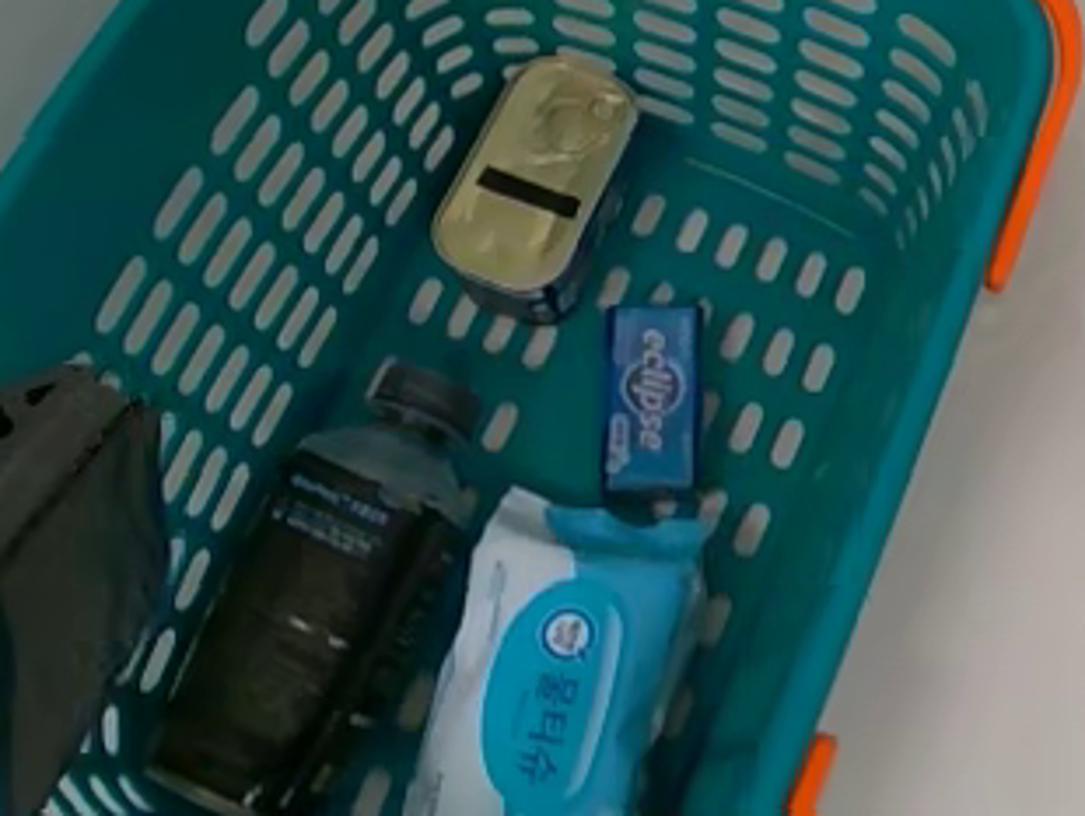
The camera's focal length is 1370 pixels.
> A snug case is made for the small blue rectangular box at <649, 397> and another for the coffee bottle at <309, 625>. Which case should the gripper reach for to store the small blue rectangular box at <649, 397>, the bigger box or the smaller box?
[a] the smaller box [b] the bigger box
a
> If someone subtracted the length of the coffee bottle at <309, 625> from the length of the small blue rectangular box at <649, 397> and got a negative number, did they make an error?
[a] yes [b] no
b
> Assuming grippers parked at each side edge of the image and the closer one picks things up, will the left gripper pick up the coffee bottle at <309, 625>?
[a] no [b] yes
b
